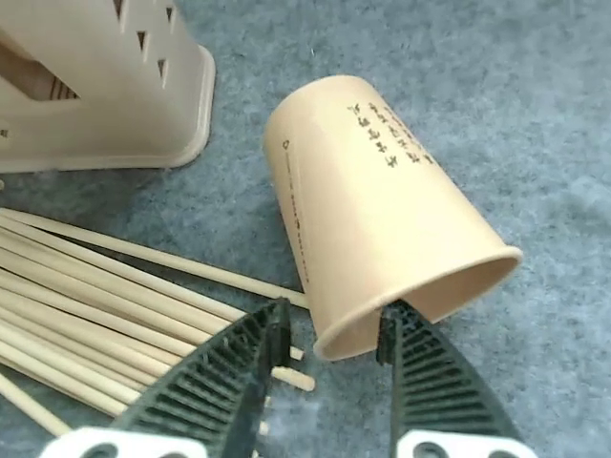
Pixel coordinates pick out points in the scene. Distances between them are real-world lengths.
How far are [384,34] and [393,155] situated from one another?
120 millimetres

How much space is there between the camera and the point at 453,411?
82mm

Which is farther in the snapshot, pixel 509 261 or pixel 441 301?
pixel 441 301

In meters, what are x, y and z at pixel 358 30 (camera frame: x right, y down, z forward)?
(0.022, -0.106, 0.229)

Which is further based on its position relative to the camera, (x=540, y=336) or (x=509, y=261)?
(x=540, y=336)

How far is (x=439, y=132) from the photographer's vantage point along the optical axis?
0.670ft

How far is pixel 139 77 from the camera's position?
16.6 centimetres

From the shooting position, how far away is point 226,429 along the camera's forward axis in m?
0.078

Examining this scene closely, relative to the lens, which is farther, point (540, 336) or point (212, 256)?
point (212, 256)

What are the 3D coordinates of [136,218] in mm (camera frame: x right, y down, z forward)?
(-88, -6, 212)

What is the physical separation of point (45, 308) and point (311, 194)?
14.1cm

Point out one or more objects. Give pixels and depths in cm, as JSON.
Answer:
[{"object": "paper cup", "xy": [382, 200], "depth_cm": 12.7}]

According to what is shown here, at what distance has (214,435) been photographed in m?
0.078

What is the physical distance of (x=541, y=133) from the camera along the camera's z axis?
198 millimetres

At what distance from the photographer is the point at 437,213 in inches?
4.91

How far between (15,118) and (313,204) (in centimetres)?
13.8

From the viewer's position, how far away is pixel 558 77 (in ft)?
0.673

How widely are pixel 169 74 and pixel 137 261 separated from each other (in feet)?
0.283
